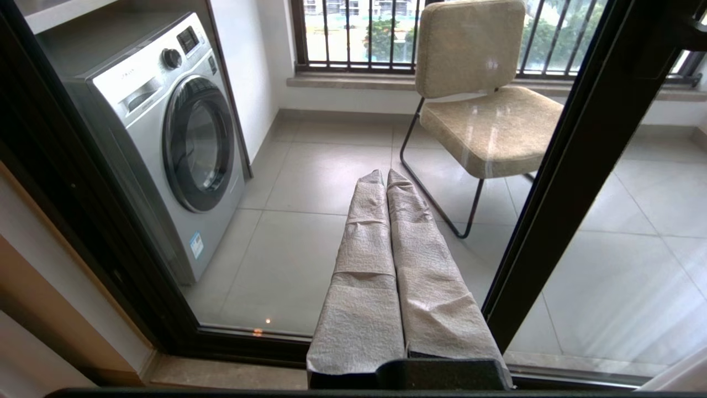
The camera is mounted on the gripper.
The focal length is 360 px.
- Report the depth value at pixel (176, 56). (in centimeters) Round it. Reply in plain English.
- From the viewpoint of this photo, pixel (176, 56) is 108 centimeters away.
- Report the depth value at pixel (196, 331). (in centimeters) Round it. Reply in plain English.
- From the viewpoint of this photo, pixel (196, 331) is 113 centimeters away.
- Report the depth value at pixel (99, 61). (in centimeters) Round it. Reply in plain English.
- From the viewpoint of this photo, pixel (99, 61) is 87 centimeters away.
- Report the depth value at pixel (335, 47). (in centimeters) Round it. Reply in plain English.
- From the viewpoint of this photo, pixel (335, 47) is 202 centimeters away.
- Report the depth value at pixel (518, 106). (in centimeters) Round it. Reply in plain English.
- From the viewpoint of this photo, pixel (518, 106) is 156 centimeters away.
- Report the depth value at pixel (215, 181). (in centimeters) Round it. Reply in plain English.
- From the viewpoint of this photo, pixel (215, 181) is 135 centimeters away.
